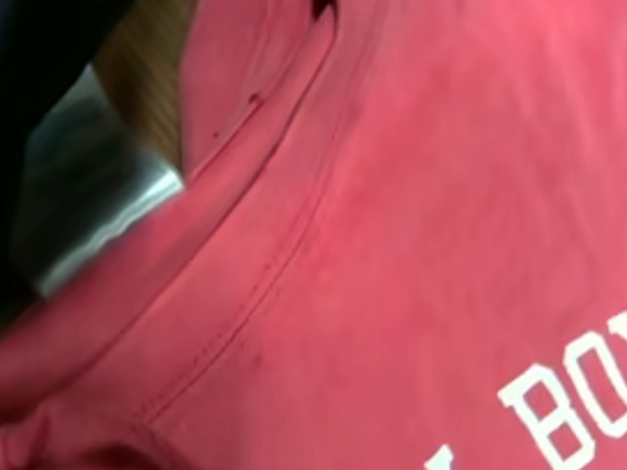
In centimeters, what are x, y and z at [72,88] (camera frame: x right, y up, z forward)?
(-4.7, 2.8, 14.7)

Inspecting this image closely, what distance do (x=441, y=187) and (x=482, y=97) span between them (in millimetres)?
26

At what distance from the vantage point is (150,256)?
6.00 inches

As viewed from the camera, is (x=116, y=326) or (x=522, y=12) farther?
(x=522, y=12)

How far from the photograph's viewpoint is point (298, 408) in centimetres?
17.8

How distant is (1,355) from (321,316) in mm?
75

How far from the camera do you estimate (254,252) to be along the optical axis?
0.168 metres

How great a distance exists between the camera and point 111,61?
0.499ft

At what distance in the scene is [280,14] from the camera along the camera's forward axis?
16.5 cm

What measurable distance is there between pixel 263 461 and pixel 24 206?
81 millimetres

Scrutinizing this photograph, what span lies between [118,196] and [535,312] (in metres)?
0.129

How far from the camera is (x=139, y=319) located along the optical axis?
155 mm

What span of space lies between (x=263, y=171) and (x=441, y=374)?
77 mm

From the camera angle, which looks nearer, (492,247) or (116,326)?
(116,326)

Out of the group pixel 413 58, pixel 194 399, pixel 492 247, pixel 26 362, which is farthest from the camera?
pixel 492 247

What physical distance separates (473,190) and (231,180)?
7.3cm

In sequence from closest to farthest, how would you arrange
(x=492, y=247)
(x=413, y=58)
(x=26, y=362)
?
(x=26, y=362)
(x=413, y=58)
(x=492, y=247)

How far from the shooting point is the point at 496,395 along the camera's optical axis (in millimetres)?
211

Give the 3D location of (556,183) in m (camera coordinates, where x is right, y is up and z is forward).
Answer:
(0.068, 0.014, 0.218)

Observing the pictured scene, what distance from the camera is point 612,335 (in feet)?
0.766

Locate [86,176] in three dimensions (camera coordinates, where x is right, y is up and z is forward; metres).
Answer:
(-0.044, 0.011, 0.143)

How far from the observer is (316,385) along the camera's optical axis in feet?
0.593

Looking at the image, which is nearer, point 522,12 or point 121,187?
point 121,187
